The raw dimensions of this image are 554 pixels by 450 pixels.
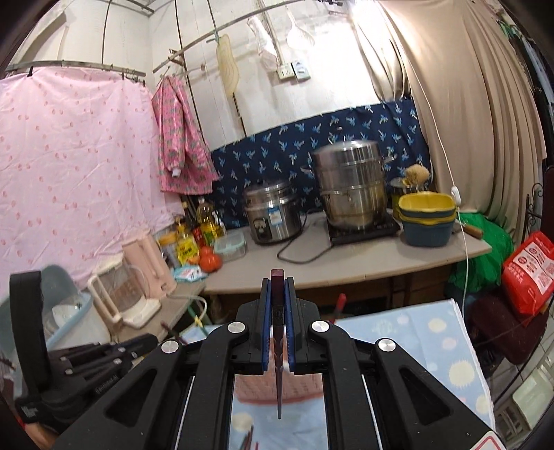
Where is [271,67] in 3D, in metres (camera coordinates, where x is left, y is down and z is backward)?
(0.033, -0.797, -0.811)

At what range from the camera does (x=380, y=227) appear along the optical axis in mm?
758

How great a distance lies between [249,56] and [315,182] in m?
0.901

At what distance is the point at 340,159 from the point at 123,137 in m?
1.050

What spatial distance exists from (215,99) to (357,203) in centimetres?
107.4

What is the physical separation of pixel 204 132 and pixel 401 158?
116.2cm

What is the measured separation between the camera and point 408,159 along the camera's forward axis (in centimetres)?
86.8

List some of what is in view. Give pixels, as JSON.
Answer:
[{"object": "slim tapered maroon chopstick", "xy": [277, 350]}]

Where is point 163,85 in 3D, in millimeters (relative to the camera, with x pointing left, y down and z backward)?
(706, -902, -943)

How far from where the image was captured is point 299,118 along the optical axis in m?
1.094

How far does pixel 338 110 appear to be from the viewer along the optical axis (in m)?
0.930

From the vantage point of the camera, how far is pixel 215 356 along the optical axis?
62 millimetres

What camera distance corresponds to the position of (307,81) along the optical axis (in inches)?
39.23

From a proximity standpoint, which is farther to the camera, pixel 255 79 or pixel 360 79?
pixel 255 79

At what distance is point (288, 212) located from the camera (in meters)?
0.944

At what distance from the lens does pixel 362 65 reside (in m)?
0.883

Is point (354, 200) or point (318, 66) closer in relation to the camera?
point (354, 200)

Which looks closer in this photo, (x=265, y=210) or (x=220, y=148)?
(x=265, y=210)
